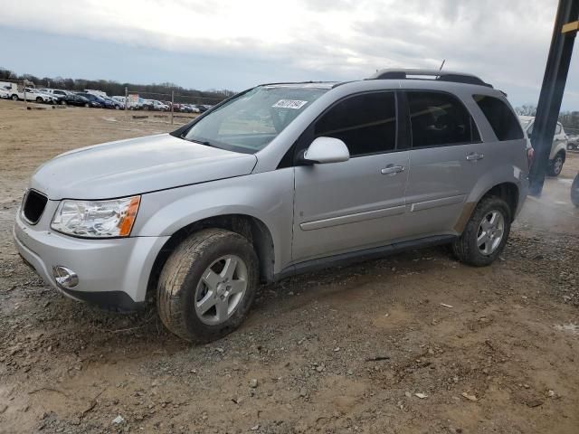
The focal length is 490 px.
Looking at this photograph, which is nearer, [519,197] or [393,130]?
[393,130]

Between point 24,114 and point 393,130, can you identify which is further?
point 24,114

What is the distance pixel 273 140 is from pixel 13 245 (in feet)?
9.72

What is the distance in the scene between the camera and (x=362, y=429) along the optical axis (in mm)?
2537

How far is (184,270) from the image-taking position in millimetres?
2959

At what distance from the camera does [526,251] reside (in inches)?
225

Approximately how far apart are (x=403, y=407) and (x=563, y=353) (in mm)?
1439

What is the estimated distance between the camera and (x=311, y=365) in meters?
3.09

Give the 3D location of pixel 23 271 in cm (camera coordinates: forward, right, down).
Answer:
(419, -226, 47)

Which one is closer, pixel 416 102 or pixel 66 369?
pixel 66 369

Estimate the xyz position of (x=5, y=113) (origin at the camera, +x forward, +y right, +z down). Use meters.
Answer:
(23.77, -13.66, -4.99)

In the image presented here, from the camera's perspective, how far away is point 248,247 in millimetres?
3252

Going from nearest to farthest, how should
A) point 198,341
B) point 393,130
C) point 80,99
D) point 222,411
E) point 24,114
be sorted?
point 222,411 → point 198,341 → point 393,130 → point 24,114 → point 80,99

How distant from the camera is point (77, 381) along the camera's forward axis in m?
2.83

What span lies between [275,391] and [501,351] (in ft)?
5.38

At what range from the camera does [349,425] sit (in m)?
2.57

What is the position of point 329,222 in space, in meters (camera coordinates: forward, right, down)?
(3.67, 0.30, 0.04)

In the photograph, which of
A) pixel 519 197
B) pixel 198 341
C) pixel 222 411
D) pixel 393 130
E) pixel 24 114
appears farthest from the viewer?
pixel 24 114

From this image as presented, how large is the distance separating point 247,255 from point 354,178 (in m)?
1.05

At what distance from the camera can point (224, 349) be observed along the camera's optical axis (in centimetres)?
321

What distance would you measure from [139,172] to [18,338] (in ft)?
4.48

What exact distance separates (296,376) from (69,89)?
69622 mm

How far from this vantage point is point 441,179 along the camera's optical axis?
171 inches
